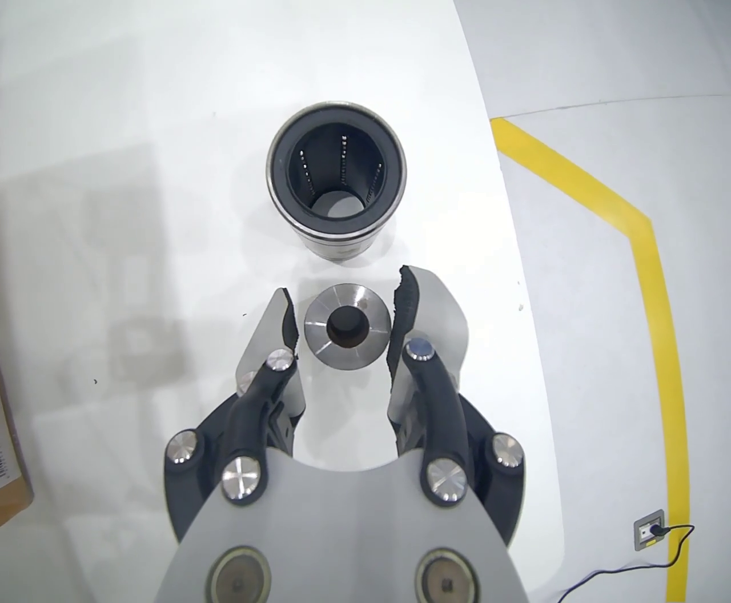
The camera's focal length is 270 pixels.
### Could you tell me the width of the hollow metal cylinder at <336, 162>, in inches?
That'd be about 2.0in.

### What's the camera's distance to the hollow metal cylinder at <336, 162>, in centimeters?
It's 12.8cm away.

